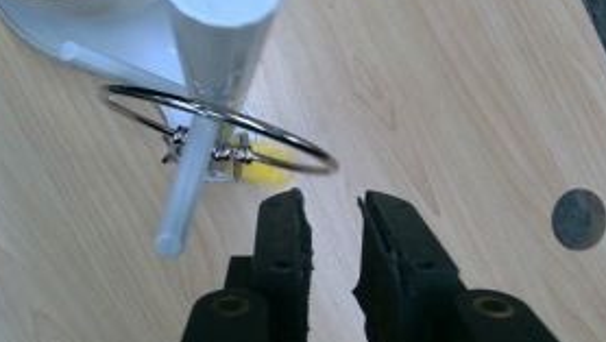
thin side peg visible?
Yes
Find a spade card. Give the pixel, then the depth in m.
No spade card in view, so I can't say.
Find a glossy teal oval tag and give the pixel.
The camera can't see the glossy teal oval tag from here.
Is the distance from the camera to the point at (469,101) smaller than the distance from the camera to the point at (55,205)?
No
